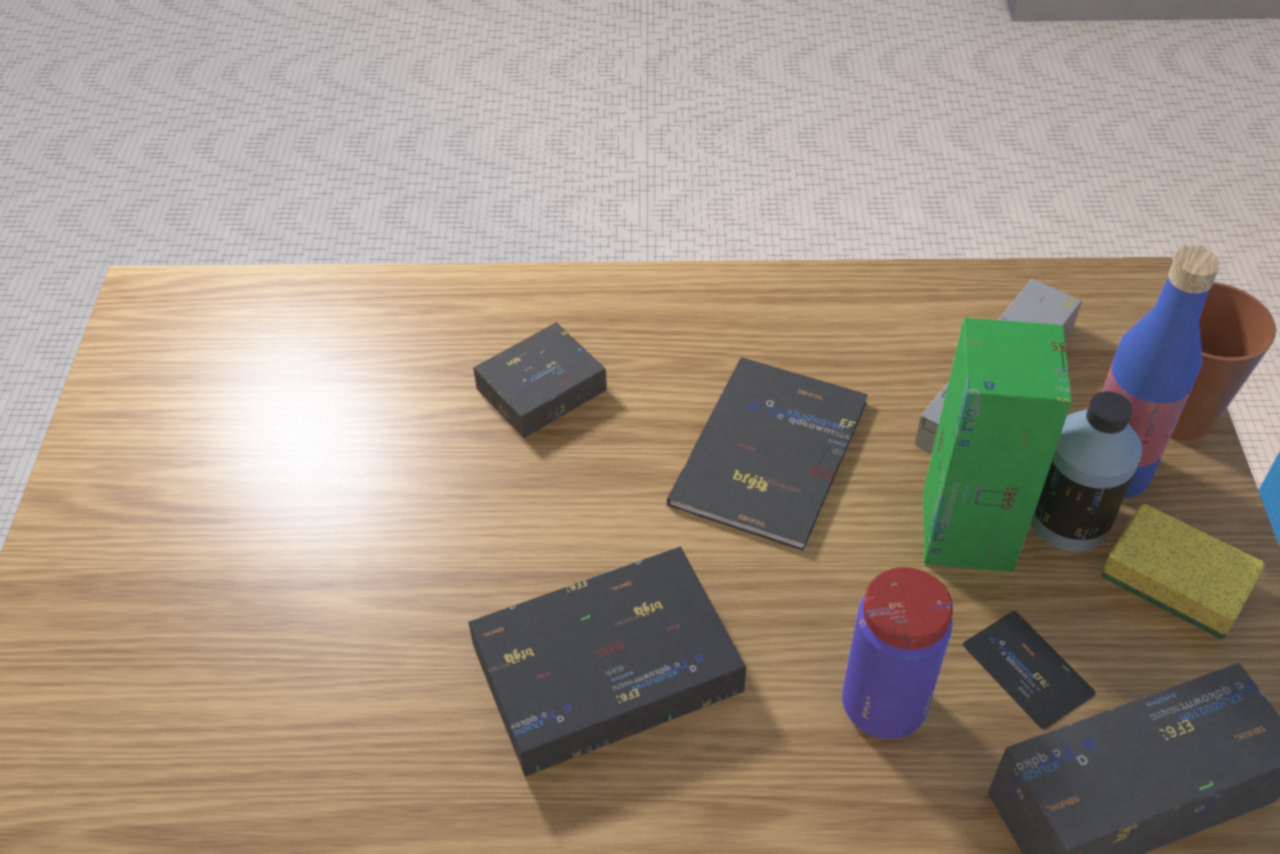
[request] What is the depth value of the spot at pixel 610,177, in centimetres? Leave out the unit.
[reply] 268.2
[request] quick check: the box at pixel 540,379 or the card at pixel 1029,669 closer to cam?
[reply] card
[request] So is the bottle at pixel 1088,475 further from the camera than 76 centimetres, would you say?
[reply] Yes
